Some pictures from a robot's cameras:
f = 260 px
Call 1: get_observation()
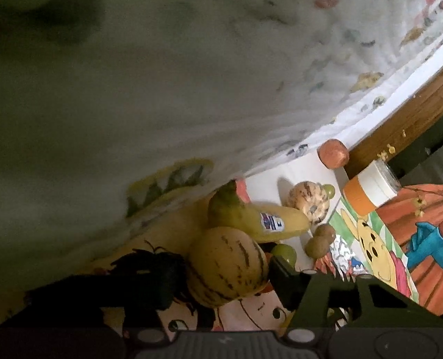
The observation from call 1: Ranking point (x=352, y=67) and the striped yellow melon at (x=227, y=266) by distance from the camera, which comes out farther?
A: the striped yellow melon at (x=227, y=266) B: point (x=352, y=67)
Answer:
A
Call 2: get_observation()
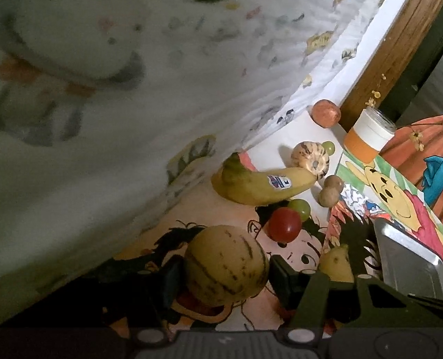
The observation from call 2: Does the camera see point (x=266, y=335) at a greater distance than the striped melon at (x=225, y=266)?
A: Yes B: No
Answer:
B
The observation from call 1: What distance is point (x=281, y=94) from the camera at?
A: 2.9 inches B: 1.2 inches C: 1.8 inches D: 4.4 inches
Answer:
A
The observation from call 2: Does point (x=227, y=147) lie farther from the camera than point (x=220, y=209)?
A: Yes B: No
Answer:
B
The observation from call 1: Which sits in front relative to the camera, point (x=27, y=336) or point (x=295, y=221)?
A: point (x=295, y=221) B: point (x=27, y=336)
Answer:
B
